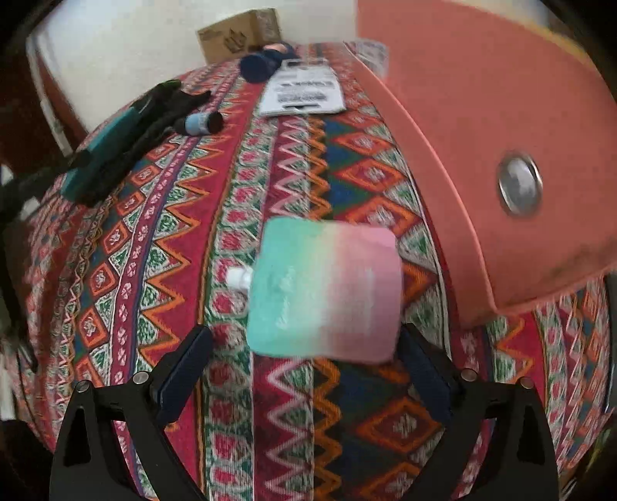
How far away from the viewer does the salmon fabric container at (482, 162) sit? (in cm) approximately 7.5 cm
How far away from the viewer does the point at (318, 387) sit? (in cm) approximately 10.3 cm
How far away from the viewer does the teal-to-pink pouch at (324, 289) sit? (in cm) approximately 11.1 cm
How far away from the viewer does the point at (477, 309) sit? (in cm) approximately 8.9 cm
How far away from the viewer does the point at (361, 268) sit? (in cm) approximately 11.1 cm
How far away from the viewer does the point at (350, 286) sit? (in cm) approximately 10.9 cm
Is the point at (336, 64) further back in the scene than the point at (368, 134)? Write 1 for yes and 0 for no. 1
